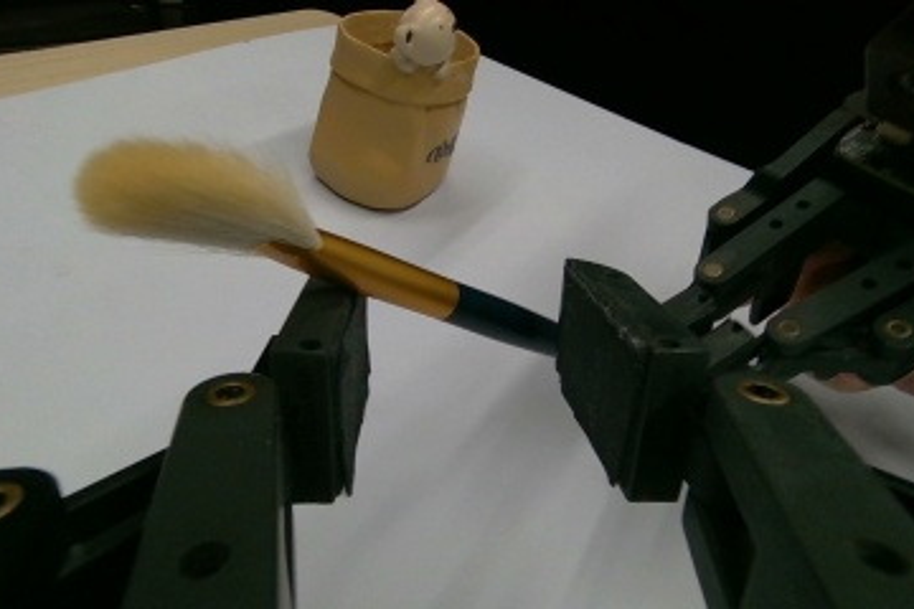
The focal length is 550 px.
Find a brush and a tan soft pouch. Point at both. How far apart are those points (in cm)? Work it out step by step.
Brush: at (176, 191), depth ≈ 7.5 cm
Tan soft pouch: at (389, 117), depth ≈ 25.8 cm
Difference across the image ≈ 7.4 cm
Depth difference = 25.8 − 7.5 = 18.3 cm
Distance = √(difference across the image² + depth difference²) = √(7.4² + 18.3²) = 19.7 cm
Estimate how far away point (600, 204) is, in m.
0.352
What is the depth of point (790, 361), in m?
0.144
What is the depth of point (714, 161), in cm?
45.3
